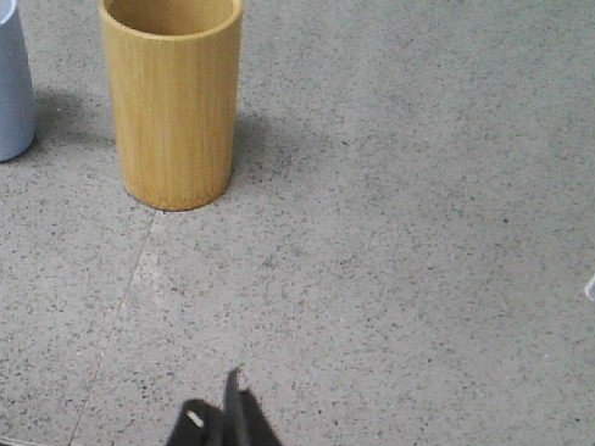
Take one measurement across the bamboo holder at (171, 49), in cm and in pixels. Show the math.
Real size ≈ 7.6 cm
Edge pixels: (112, 105), (235, 105)
Apparent size = 235 - 112 = 123 px
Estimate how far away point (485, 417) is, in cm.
32.9
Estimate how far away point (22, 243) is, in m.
0.400
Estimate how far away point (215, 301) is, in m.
0.374
